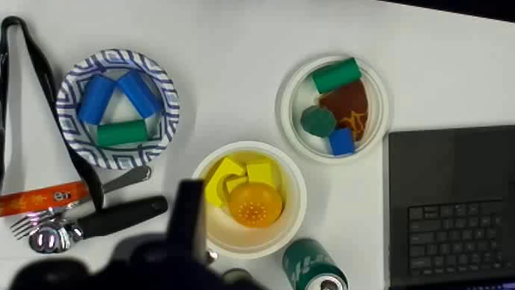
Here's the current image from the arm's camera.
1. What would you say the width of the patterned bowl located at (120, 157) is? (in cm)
14.8 centimetres.
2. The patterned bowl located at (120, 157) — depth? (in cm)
69.7 centimetres.
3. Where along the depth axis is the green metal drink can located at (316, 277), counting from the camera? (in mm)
670 millimetres.
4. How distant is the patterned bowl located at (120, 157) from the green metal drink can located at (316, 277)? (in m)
0.287 metres.
